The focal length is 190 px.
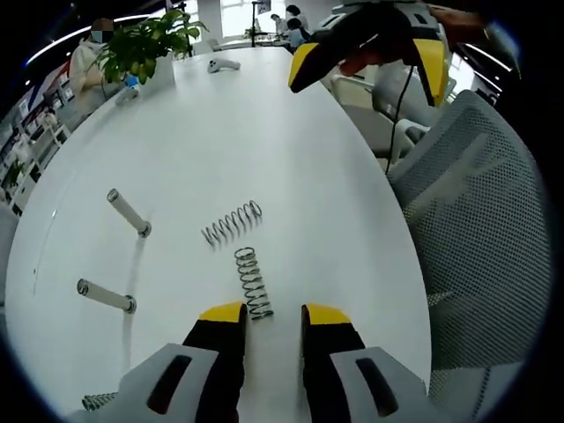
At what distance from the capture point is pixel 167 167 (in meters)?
0.201

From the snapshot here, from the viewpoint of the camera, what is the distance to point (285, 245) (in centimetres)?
14.9

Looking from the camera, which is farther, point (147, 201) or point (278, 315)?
point (147, 201)

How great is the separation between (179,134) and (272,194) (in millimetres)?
197

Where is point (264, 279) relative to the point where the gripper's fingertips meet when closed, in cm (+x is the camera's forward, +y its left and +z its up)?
(1.8, 1.3, 1.3)

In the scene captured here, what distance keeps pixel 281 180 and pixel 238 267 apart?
0.320ft

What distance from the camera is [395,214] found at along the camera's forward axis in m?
0.168

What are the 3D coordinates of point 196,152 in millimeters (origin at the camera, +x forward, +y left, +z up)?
(214, 103, 85)

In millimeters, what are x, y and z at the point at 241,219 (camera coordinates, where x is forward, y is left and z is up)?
(159, 31, -1)

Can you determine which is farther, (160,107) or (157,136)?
(160,107)

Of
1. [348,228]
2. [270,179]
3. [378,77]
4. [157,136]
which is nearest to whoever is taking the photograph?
[348,228]

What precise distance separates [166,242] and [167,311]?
0.203 ft

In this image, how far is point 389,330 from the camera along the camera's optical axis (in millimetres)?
109

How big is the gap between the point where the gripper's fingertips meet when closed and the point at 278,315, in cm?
1.1

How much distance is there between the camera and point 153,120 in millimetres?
289

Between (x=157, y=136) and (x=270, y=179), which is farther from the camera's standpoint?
(x=157, y=136)

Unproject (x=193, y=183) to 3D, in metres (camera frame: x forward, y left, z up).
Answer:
(0.185, 0.090, 0.038)

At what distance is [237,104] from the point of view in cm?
29.4

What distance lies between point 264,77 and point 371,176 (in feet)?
1.378

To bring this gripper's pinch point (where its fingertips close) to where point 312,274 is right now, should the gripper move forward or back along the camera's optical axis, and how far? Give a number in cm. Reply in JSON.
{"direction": "forward", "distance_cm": 2.1}

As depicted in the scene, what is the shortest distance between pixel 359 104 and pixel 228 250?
9.271 ft

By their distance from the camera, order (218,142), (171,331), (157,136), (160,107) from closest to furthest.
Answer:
(171,331) < (218,142) < (157,136) < (160,107)

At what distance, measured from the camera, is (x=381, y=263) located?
0.141 m

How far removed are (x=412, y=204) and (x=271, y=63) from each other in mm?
736

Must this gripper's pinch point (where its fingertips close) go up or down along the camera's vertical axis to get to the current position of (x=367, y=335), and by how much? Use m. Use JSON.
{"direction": "down", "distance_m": 0.029}

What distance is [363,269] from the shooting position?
138 millimetres

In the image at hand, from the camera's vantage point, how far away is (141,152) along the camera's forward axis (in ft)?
0.743
